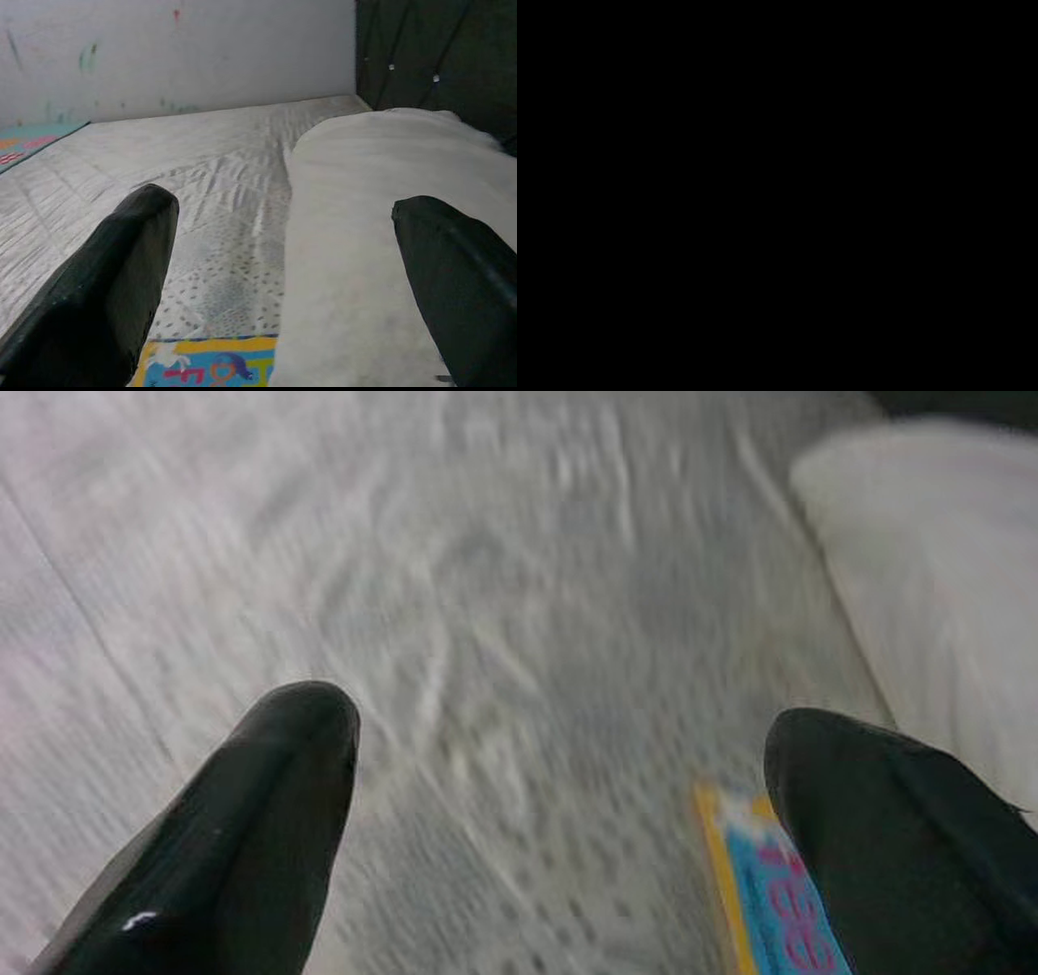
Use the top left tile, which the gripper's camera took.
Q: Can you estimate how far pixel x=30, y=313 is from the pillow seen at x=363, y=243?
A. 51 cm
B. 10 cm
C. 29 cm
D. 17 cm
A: C.
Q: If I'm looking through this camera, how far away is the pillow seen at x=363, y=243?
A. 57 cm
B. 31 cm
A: B.
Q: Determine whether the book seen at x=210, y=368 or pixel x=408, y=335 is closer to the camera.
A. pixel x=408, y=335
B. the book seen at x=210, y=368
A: A.
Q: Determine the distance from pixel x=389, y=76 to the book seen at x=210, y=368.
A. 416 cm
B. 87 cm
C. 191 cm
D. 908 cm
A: B.
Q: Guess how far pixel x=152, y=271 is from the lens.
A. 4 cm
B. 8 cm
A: B.
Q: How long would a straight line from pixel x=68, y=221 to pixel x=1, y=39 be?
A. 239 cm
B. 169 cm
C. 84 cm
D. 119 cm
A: D.
